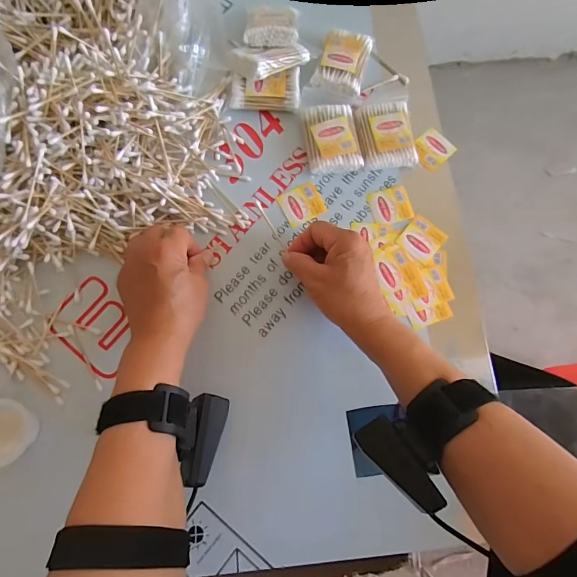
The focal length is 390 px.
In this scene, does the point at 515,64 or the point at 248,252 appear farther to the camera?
the point at 515,64

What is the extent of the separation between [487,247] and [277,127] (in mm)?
690

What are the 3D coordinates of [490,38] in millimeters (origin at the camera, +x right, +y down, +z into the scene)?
(519, -642, 999)

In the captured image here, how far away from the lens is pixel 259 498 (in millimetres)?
357

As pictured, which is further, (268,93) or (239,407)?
(268,93)

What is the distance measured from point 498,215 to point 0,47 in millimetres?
955

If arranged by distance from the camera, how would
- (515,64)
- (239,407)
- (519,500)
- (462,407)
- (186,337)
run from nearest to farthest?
(519,500)
(462,407)
(186,337)
(239,407)
(515,64)

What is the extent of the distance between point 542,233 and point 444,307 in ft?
2.233

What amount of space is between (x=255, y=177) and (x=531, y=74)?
0.944m

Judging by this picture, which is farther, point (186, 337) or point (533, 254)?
point (533, 254)

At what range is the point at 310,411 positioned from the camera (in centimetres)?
37.3

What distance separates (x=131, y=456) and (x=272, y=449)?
0.148m

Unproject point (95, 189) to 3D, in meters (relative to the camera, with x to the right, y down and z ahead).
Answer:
(-0.191, -0.098, 0.385)

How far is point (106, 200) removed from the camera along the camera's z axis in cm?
39.0

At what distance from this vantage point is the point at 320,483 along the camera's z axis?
357 millimetres

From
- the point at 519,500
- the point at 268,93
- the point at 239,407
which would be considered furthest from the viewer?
the point at 268,93

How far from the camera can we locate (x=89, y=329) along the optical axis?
0.383 m

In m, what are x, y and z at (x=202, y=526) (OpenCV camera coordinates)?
(-0.077, 0.212, 0.346)

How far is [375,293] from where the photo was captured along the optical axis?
0.321 m

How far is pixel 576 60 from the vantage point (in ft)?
3.308

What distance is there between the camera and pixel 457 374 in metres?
0.277

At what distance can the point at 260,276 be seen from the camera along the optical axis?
0.399 metres

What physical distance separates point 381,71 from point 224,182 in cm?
22.9
